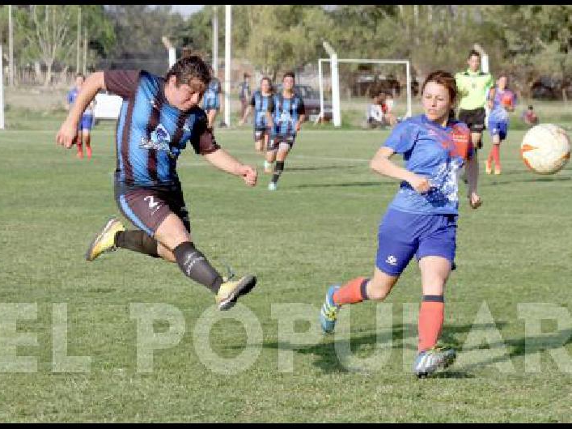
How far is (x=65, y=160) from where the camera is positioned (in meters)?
27.8

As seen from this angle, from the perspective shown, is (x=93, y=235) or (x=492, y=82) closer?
(x=93, y=235)

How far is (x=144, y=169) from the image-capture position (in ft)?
26.4

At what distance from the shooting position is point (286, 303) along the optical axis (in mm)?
10156

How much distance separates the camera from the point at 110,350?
26.5ft

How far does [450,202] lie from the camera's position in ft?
25.8

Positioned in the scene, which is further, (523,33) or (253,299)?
(523,33)

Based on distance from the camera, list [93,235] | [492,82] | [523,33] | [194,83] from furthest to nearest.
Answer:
[523,33] > [492,82] > [93,235] > [194,83]

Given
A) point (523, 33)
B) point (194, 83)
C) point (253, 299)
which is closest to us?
point (194, 83)

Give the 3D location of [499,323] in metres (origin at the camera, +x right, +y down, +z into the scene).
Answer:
(1.59, 0.81, 9.65)

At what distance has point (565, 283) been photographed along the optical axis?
1156cm

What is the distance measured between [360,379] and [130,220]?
72.8 inches

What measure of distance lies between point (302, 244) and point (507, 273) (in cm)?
256

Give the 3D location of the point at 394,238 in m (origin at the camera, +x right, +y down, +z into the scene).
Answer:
(0.67, 0.15, 7.96)

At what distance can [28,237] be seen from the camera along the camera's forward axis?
46.1ft

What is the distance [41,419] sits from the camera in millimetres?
6156

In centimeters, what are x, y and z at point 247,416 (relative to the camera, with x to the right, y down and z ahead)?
(-19, 99, 634)

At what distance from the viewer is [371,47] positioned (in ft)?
257

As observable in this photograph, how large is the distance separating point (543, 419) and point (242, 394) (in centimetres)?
158

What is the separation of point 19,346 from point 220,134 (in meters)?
34.0

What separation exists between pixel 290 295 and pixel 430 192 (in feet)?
9.41

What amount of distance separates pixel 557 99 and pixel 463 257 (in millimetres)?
59824

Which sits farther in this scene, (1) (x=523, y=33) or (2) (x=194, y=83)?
(1) (x=523, y=33)
